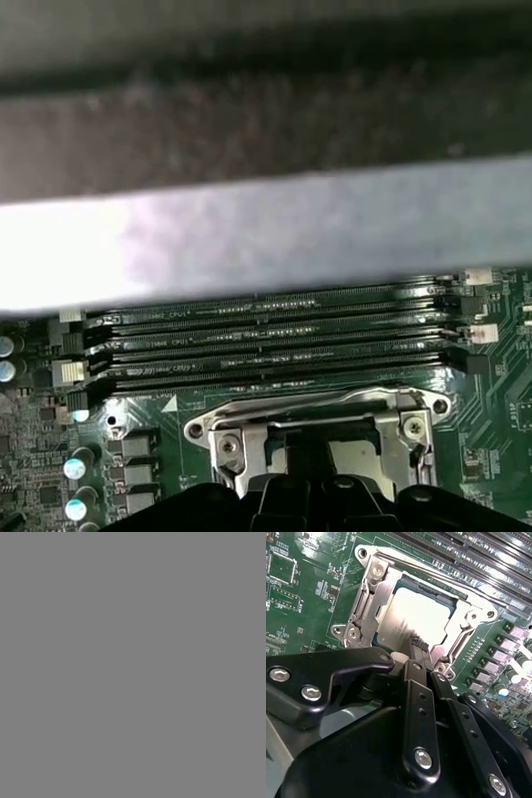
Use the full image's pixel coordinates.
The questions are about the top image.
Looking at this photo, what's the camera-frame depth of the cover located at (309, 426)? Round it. It's roughly 16cm from the lens.
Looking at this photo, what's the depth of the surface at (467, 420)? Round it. It's roughly 17cm from the lens.
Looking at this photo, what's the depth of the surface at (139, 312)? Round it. It's roughly 16cm from the lens.
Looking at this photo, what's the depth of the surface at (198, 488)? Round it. It's roughly 10cm from the lens.
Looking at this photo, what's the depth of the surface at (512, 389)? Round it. It's roughly 17cm from the lens.
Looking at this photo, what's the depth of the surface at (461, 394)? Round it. It's roughly 17cm from the lens.
